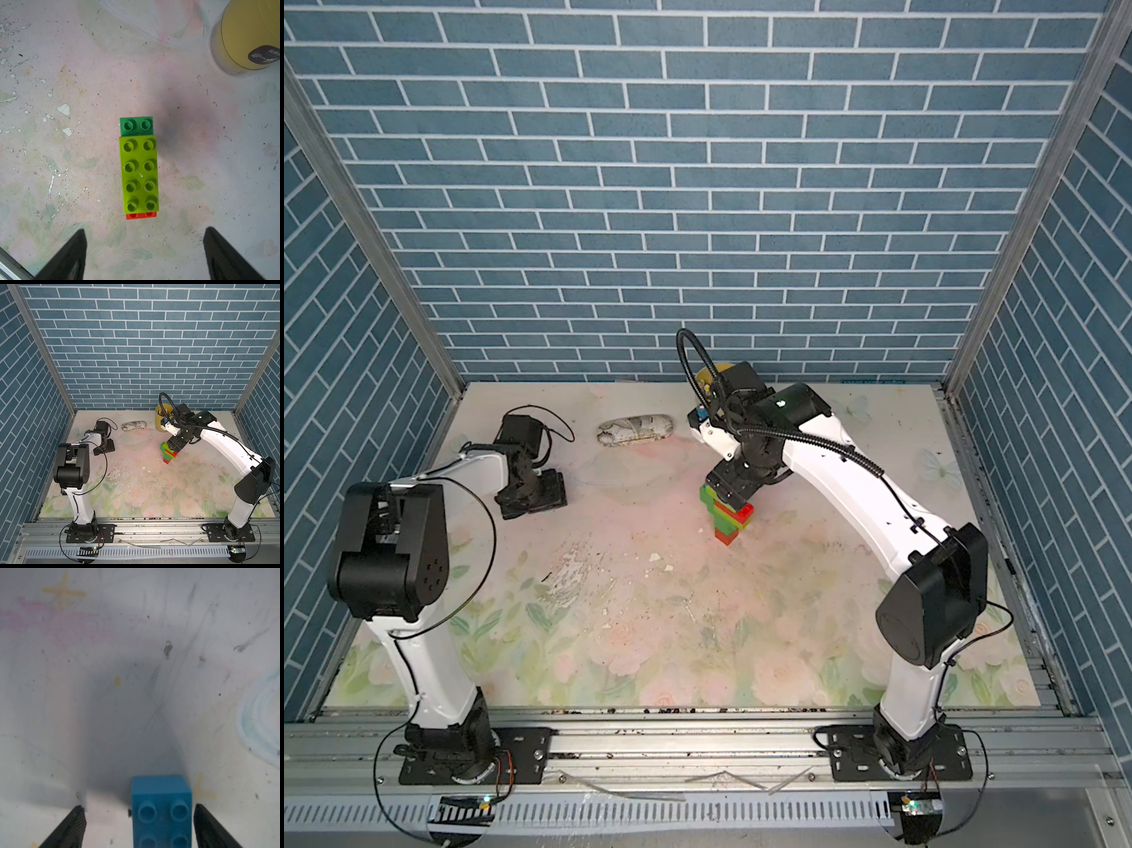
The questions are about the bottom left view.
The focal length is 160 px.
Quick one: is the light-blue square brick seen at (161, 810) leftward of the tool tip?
No
